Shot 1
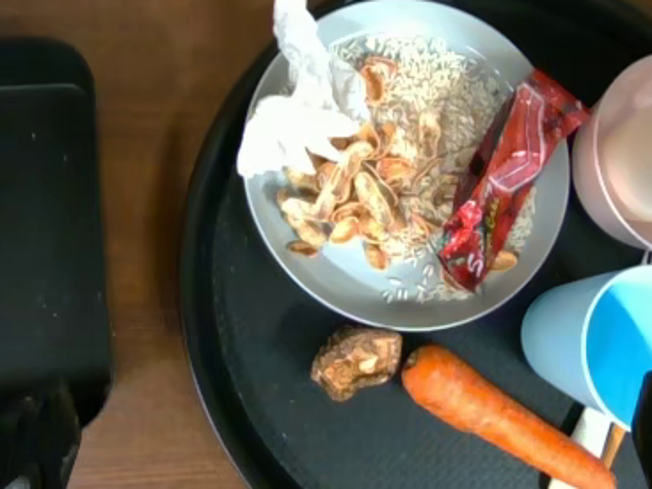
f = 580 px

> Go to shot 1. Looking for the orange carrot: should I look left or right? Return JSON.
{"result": "right"}
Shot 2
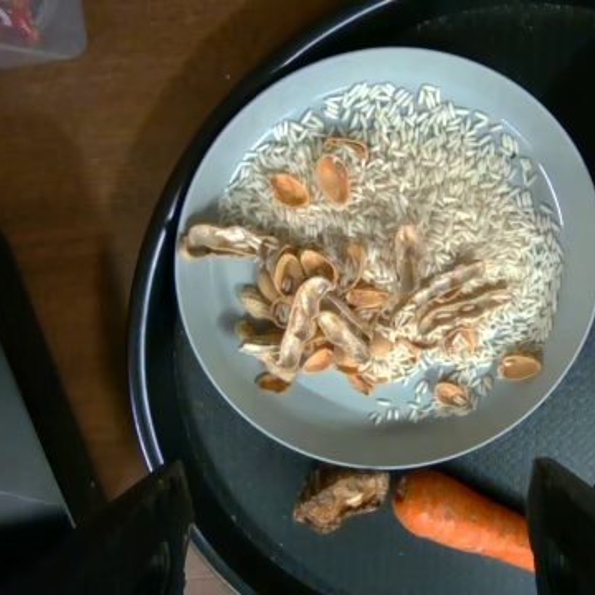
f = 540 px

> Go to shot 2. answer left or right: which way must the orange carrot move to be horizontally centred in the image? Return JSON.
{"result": "left"}
